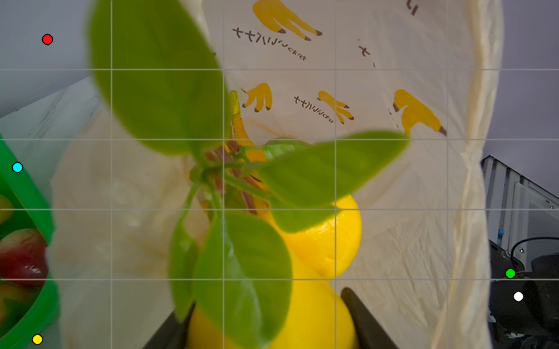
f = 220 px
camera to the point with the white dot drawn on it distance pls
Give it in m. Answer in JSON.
{"estimate_m": 0.292}
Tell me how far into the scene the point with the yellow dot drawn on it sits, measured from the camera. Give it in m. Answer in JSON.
{"estimate_m": 0.219}
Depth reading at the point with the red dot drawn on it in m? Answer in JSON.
{"estimate_m": 0.336}
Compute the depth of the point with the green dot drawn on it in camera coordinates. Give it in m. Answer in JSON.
{"estimate_m": 0.361}
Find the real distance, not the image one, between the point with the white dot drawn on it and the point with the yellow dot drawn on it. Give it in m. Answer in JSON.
{"estimate_m": 0.576}
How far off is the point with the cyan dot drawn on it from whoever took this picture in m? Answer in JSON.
{"estimate_m": 0.206}
